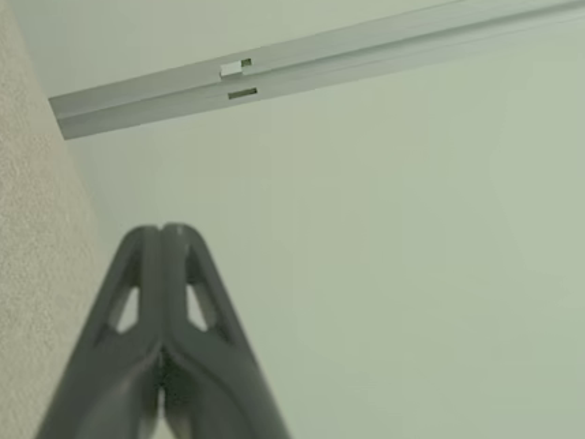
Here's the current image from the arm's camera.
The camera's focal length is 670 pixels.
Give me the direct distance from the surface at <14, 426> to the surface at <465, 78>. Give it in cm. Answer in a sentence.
The direct distance between the surface at <14, 426> and the surface at <465, 78> works out to 68.1 centimetres.
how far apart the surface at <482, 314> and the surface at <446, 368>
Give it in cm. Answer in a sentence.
The distance from the surface at <482, 314> to the surface at <446, 368> is 11.4 centimetres.
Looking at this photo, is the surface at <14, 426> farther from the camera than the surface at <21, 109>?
no
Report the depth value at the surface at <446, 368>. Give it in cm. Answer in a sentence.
Looking through the camera, the surface at <446, 368> is about 110.0 centimetres away.
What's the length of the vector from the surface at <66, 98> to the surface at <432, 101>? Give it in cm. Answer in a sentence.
distance from the surface at <66, 98> to the surface at <432, 101> is roughly 43.7 centimetres
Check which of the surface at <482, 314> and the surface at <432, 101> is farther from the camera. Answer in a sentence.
Of the surface at <482, 314> and the surface at <432, 101>, the more remote from the camera is the surface at <482, 314>.
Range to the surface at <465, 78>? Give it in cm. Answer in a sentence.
In this image, the depth of the surface at <465, 78> is roughly 83.1 centimetres.
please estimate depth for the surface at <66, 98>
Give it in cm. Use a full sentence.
The distance between the camera and the surface at <66, 98> comes out to 76.7 centimetres.
